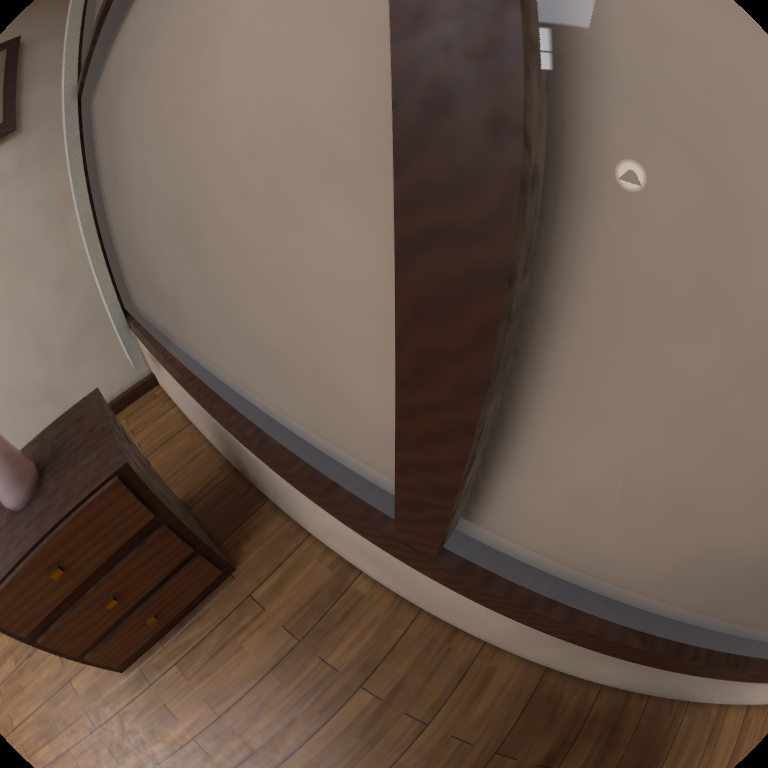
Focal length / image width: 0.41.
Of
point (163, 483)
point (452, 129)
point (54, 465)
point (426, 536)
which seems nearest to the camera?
point (452, 129)

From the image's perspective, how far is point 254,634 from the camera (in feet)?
2.380

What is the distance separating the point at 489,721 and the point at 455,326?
110.2cm

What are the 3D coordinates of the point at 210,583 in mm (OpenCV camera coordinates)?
(-584, 671, 791)

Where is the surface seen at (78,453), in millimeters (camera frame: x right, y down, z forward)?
(-752, 171, 495)

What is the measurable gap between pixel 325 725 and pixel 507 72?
1.207m

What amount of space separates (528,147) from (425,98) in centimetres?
4.8

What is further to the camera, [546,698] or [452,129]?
[546,698]

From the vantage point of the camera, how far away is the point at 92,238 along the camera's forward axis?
0.783 meters

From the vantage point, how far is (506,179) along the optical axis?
0.099 m

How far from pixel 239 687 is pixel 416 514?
0.984 meters

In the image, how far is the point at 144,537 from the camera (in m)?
0.561

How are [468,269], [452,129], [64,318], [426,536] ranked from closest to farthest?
[452,129]
[468,269]
[426,536]
[64,318]

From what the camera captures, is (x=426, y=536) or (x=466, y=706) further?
(x=466, y=706)

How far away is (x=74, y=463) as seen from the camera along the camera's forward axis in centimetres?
47.0

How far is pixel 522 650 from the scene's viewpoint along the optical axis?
59.9cm

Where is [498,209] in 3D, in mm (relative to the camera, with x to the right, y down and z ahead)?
(47, -72, 109)

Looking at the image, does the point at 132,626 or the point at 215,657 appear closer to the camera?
the point at 132,626

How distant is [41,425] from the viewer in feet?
3.553

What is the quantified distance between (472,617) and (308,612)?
1.732 ft

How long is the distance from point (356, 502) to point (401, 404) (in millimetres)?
289

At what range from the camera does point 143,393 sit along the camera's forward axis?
1665mm

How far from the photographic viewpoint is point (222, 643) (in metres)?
0.680
